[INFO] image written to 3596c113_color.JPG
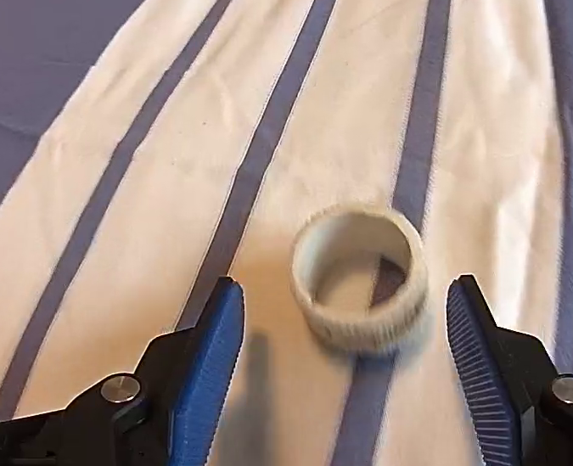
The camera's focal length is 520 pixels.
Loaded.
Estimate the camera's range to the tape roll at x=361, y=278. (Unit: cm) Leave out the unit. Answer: 14.6
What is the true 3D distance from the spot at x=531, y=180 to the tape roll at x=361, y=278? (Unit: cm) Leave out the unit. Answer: 6.2
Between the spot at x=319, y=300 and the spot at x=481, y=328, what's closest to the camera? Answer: spot at x=481, y=328
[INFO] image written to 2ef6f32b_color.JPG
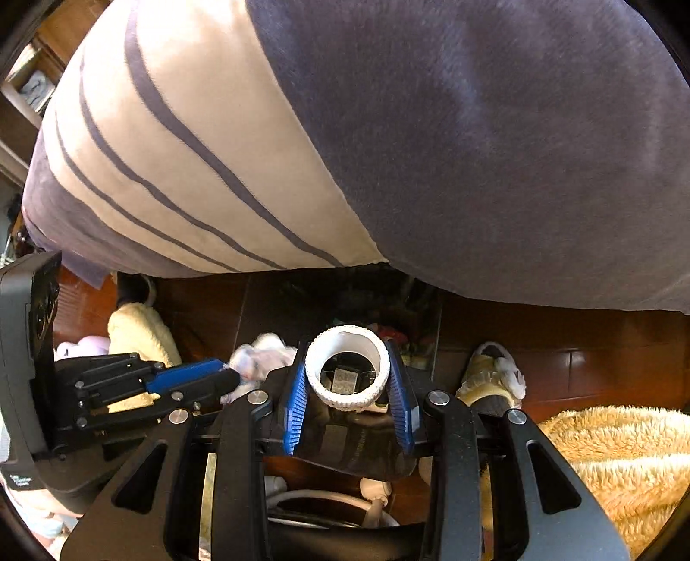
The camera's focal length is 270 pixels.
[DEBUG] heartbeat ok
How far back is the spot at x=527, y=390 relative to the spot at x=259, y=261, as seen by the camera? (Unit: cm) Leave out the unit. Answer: 14.5
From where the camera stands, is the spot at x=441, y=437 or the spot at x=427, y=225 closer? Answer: spot at x=441, y=437
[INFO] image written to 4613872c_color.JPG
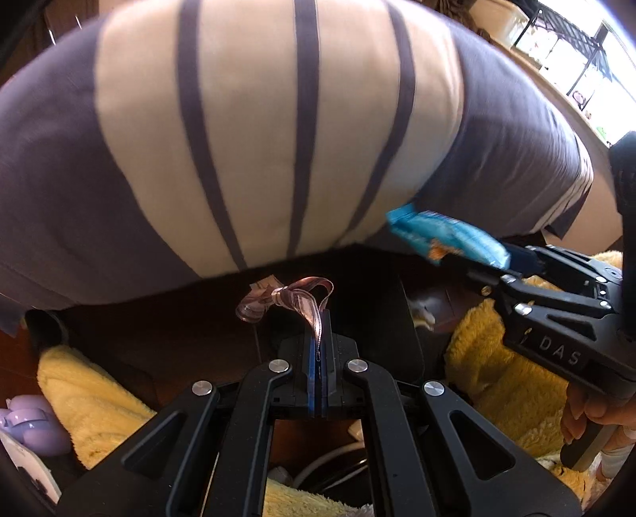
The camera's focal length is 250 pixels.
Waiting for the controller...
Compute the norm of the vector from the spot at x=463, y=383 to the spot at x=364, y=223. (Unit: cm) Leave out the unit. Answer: 27.8
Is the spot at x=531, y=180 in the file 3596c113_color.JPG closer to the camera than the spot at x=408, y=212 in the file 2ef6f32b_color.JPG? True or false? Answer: false
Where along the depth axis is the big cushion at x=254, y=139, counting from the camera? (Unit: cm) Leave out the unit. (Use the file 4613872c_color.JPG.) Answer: 10.6
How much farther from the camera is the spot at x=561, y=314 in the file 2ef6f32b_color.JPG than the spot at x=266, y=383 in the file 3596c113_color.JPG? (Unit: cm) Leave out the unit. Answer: 23.3
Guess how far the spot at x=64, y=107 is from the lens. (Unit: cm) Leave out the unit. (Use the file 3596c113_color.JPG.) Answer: 21.3
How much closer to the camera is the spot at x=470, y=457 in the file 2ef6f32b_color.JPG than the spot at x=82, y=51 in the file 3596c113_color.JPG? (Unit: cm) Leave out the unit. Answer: 18.7
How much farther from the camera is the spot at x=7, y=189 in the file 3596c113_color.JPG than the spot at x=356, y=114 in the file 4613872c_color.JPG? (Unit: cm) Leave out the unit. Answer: 8.6
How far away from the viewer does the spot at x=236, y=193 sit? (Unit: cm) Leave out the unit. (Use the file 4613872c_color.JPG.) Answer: 13.4
